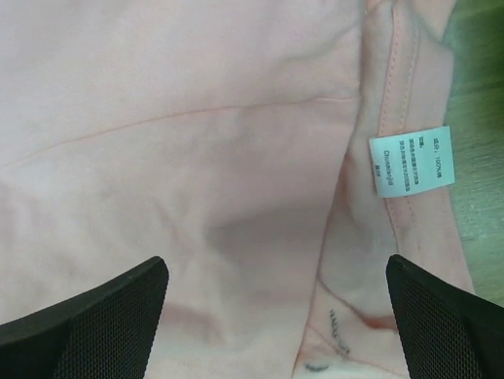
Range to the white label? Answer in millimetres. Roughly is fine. 158
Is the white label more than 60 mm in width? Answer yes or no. No.
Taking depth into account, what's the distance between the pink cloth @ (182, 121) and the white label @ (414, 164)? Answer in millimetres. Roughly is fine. 101
